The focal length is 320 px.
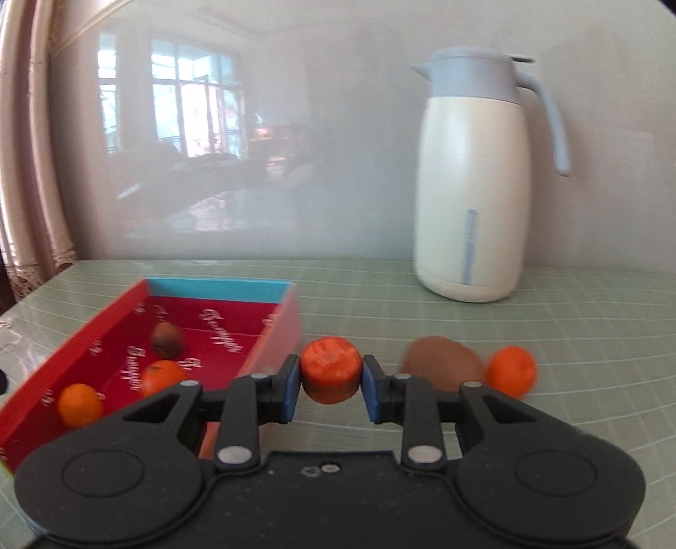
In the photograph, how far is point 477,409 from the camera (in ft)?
0.232

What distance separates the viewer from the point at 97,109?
445 millimetres

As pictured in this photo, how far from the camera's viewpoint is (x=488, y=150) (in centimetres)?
26.0

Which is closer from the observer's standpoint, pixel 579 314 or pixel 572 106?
pixel 579 314

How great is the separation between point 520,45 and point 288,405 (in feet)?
1.561

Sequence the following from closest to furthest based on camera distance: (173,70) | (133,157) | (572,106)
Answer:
(572,106)
(173,70)
(133,157)

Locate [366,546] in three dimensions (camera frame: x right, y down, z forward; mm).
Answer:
(4, 39, 34)

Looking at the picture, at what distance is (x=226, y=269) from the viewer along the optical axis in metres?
0.437

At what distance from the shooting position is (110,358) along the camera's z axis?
0.755 ft

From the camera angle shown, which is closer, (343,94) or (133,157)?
(343,94)

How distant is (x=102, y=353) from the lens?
22.1cm

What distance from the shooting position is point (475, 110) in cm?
25.2

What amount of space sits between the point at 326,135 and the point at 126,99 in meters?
0.392

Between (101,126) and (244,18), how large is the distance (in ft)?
1.171

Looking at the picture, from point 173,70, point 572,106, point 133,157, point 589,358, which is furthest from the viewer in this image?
point 133,157

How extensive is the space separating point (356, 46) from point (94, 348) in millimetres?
452

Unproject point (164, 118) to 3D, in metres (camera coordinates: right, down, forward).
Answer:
(-0.286, -0.263, 0.436)

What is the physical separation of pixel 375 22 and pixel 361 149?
0.608ft

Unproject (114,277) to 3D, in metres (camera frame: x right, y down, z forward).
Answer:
(-0.364, 0.002, 0.434)

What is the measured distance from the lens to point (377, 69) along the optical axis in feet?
1.169

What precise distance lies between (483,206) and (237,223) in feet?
1.197

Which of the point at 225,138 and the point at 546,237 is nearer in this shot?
the point at 546,237

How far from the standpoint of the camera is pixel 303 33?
1.145 ft
